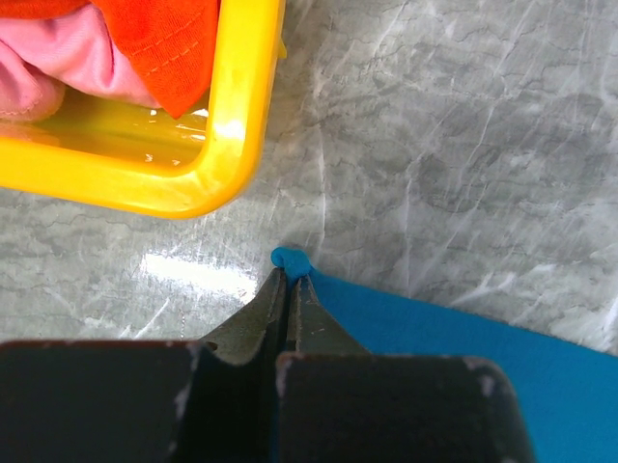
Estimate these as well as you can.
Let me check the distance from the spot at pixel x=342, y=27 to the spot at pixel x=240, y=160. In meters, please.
~0.080m
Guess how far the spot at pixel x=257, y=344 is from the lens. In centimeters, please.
~7.7cm
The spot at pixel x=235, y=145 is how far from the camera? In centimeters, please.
~8.4cm
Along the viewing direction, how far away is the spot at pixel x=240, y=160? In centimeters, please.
~8.5cm
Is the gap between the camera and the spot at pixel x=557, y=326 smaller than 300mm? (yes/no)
Yes
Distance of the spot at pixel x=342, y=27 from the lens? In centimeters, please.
~13.4cm
